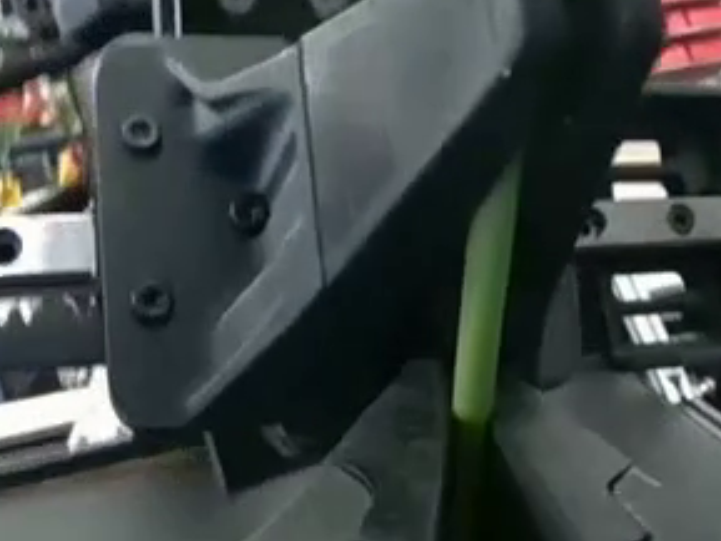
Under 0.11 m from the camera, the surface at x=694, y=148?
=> no
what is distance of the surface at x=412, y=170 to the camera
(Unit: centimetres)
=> 7.4 cm
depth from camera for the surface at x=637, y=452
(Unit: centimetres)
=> 54.7 cm
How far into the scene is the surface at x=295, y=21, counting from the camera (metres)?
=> 0.169 m
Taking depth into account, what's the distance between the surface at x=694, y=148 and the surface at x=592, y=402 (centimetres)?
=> 49.3 cm
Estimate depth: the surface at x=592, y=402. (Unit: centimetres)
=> 62.6 cm
